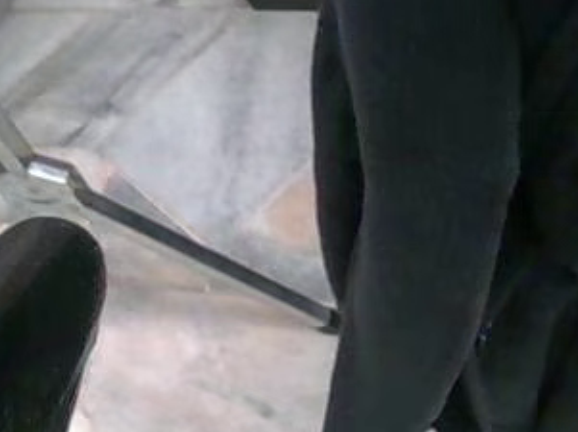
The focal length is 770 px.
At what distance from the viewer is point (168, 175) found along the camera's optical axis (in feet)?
3.161

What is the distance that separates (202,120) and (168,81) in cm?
9.2

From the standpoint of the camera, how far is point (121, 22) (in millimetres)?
1136

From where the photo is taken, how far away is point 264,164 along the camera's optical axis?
0.938 m

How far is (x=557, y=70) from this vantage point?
8.7 cm

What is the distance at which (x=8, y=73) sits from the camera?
3.730 ft

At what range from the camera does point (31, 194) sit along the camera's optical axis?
624mm

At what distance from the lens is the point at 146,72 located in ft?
3.510

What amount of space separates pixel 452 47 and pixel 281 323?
29.25 inches

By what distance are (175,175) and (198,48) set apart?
20.9 centimetres

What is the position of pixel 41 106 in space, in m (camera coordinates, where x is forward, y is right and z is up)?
(1.082, -0.343, 0.151)

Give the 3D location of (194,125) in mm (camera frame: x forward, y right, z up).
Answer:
(995, -119, 114)

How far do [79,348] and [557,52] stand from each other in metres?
0.065

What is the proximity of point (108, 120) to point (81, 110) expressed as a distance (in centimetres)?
4.9

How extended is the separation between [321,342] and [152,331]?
0.627 ft

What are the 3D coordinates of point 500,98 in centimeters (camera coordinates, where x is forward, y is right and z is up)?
(9.1, 2.5, 1.4)

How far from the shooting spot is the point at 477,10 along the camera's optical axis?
9.0 cm

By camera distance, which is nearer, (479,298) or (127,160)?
(479,298)

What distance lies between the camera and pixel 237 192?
3.035ft
